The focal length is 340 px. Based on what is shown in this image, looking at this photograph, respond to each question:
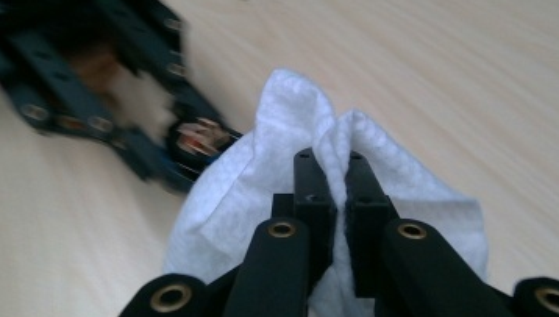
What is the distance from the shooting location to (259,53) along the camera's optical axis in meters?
0.262

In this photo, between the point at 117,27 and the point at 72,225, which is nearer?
the point at 117,27

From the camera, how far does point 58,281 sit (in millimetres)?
168

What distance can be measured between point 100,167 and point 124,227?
0.045m

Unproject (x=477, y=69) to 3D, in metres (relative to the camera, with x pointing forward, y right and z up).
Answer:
(0.243, 0.147, 0.066)

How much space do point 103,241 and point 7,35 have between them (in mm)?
102

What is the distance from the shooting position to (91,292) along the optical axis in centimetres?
16.5

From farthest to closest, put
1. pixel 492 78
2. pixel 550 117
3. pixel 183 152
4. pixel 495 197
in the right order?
1. pixel 492 78
2. pixel 550 117
3. pixel 495 197
4. pixel 183 152

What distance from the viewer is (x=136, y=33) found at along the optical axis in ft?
0.498

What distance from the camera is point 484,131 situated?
21.0cm

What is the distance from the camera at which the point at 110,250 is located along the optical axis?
17.6cm

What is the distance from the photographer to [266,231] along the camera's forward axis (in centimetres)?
6.7

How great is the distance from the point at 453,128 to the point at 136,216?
197mm

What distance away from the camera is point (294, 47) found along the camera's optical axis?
10.41 inches

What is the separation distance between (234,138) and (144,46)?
0.059m

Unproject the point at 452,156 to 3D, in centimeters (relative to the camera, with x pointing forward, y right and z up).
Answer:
(20.0, 10.4, 0.1)

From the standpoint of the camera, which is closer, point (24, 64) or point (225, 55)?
point (24, 64)

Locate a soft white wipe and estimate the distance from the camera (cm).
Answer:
(275, 166), 9.8 cm
